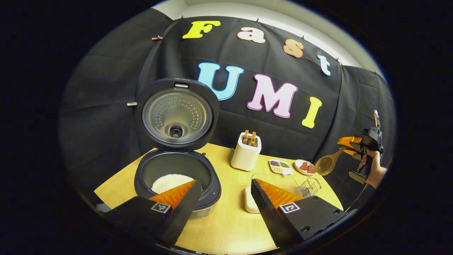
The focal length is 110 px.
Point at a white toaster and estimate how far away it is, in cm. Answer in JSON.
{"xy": [245, 156], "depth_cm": 51.8}
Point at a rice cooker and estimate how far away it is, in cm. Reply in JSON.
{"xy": [177, 170], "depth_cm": 34.7}
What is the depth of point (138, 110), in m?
0.224
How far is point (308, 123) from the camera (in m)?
0.749
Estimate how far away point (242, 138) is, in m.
0.603
